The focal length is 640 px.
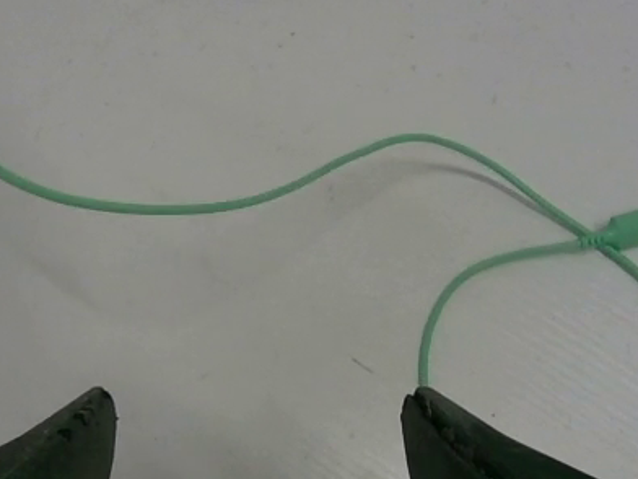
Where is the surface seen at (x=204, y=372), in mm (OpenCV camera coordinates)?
(-49, 57, 267)

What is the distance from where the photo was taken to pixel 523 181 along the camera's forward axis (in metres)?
0.299

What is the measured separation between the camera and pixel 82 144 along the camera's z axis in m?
0.328

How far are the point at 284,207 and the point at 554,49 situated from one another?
6.11 inches

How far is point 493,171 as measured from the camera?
0.303 meters

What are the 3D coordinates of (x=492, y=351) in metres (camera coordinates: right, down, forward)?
(0.070, 0.046, 0.264)

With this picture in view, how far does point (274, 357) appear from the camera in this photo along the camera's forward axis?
26.8 cm

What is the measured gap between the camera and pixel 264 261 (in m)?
0.290

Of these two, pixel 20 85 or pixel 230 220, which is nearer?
pixel 230 220

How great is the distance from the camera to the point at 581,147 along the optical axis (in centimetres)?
30.5

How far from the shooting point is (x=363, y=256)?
28.7 centimetres

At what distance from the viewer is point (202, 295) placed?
0.284 metres

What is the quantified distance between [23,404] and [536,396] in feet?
0.706

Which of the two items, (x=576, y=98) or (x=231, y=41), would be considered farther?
(x=231, y=41)

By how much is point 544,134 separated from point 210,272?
16.7 centimetres

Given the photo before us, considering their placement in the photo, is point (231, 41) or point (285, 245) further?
point (231, 41)

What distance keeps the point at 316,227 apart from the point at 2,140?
177 millimetres
